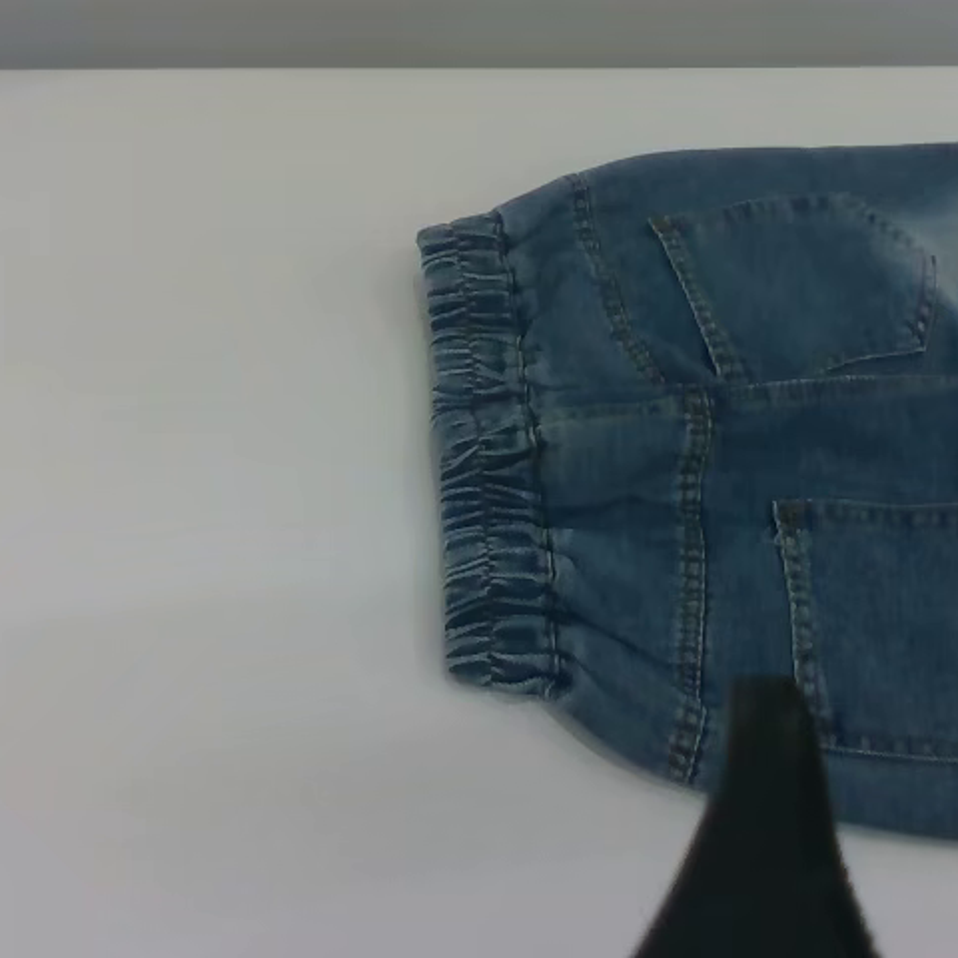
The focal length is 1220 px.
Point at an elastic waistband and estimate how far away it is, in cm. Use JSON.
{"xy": [499, 639], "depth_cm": 46.4}
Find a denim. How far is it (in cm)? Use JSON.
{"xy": [873, 428], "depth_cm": 54.3}
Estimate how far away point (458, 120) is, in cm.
67.8
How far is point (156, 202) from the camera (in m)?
0.614
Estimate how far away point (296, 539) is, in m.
0.504
